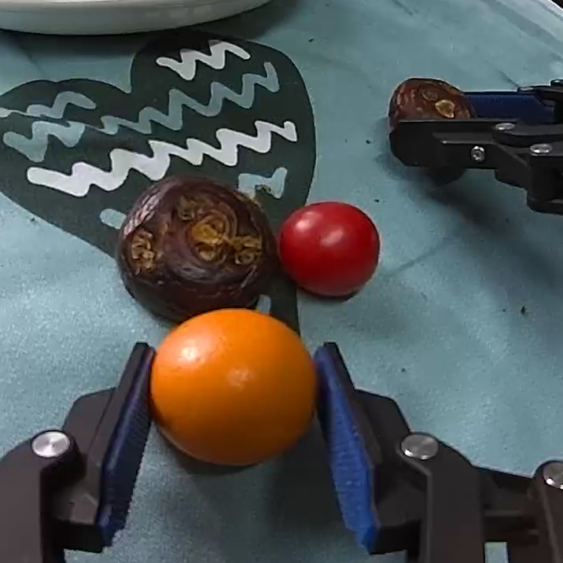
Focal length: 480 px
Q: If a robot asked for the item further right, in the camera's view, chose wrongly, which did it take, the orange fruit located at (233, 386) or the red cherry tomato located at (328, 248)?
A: the orange fruit
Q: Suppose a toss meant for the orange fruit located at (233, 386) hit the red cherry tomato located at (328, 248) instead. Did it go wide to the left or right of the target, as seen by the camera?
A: right
